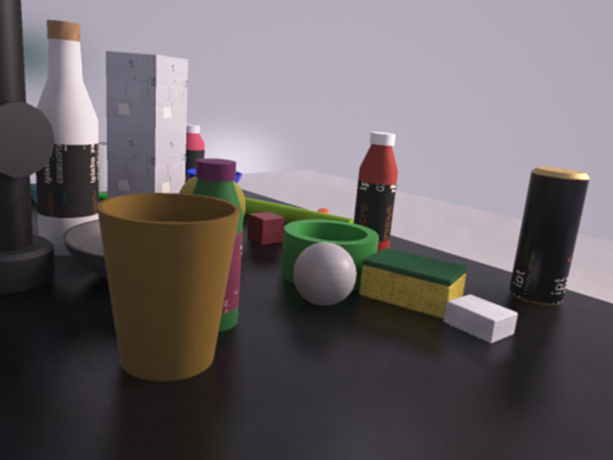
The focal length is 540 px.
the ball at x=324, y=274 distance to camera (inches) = 18.0
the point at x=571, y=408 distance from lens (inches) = 13.8
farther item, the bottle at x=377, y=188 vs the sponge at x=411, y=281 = bottle
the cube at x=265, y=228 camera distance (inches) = 25.8
